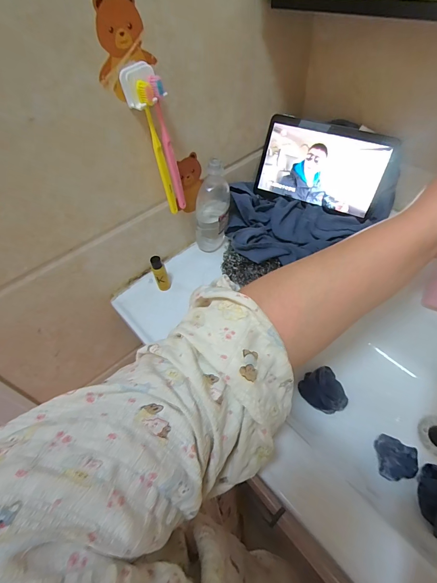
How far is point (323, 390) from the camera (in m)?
0.493
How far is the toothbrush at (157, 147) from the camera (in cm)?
42.5
